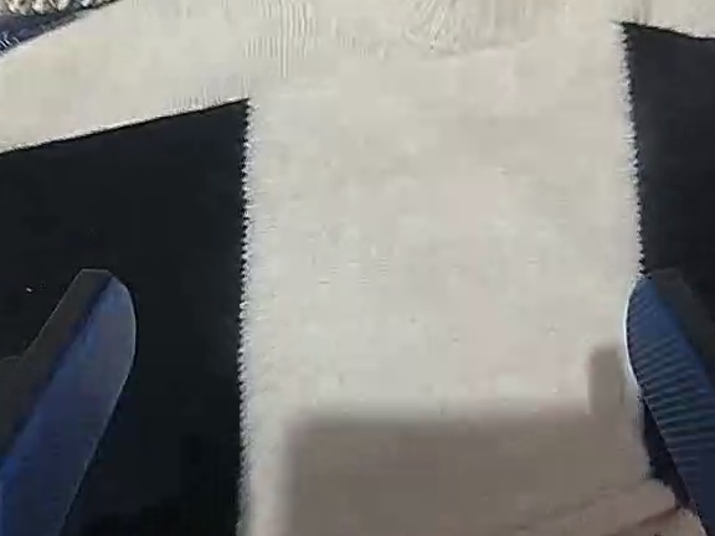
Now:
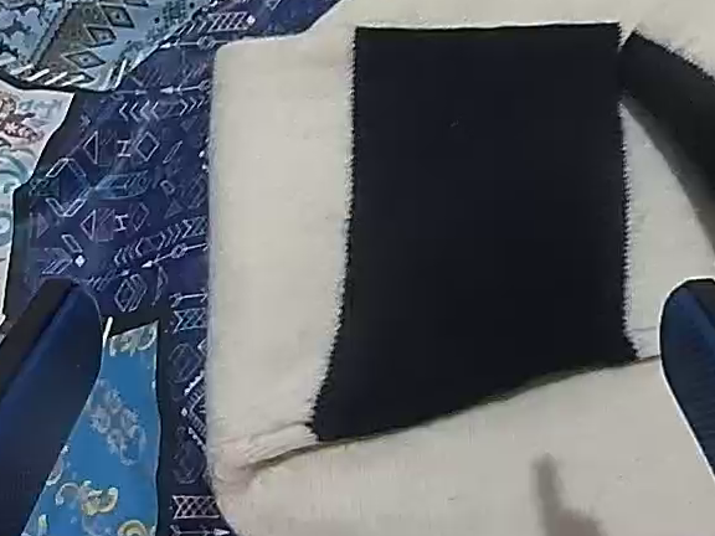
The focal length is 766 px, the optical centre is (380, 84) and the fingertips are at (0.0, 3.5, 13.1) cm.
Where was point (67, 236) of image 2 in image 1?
out of view
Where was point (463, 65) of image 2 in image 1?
[38, 199]
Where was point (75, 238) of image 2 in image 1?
out of view
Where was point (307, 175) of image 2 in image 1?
out of view
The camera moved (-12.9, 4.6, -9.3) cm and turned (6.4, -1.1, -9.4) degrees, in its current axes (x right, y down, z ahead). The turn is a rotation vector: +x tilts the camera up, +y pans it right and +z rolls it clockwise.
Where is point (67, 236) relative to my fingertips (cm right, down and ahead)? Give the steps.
In image 1: out of view, so can't triangulate
Depth by eye ≈ 30.8 cm
Right of the camera ≈ -13.6 cm
Down from the camera ≈ 6.6 cm
Offset = (right, down, depth) − fingertips = (-13.6, 6.6, 30.8) − (0.0, 3.5, 13.1) = (-13.6, 3.1, 17.7) cm
Would closing now pinch that exact spot? no
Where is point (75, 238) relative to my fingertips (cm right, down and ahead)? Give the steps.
In image 1: out of view, so can't triangulate
Depth by eye ≈ 30.8 cm
Right of the camera ≈ -13.2 cm
Down from the camera ≈ 6.7 cm
Offset = (right, down, depth) − fingertips = (-13.2, 6.7, 30.8) − (0.0, 3.5, 13.1) = (-13.2, 3.2, 17.7) cm
Would closing now pinch that exact spot? no
